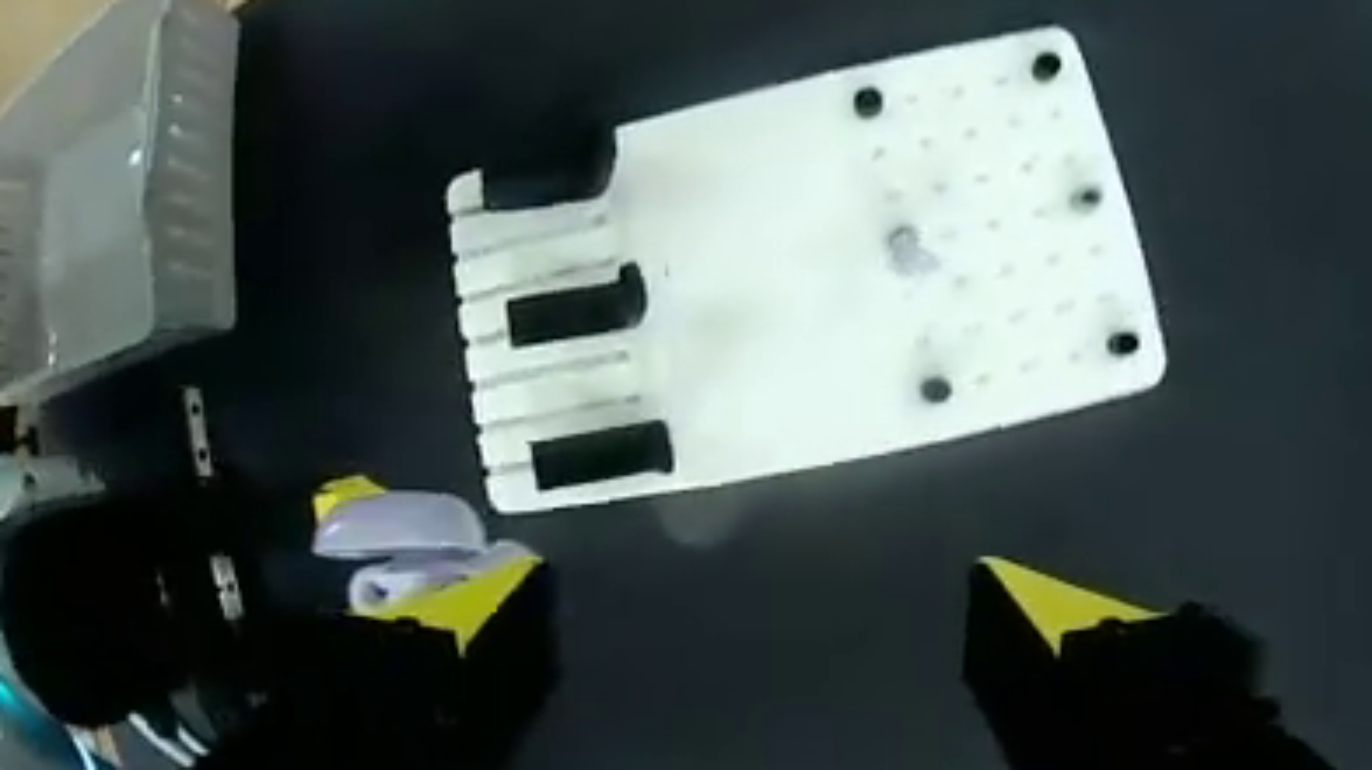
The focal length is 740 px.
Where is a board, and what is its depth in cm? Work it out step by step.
Location: (1009, 337)
Opposite edges: (757, 93), (835, 463)
Span in pixels = sqrt((835 - 757)^2 + (463 - 93)^2) = 378 px
Real span: about 15.8 cm
Depth = focal length * real span / span in pixels = 740 * 15.8 / 378 = 30.9 cm
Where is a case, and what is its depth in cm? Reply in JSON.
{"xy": [404, 523], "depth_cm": 15.1}
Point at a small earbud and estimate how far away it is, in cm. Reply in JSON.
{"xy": [904, 236], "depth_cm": 26.8}
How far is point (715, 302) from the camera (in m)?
0.303
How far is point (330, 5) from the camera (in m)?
0.355
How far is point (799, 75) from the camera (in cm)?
31.4
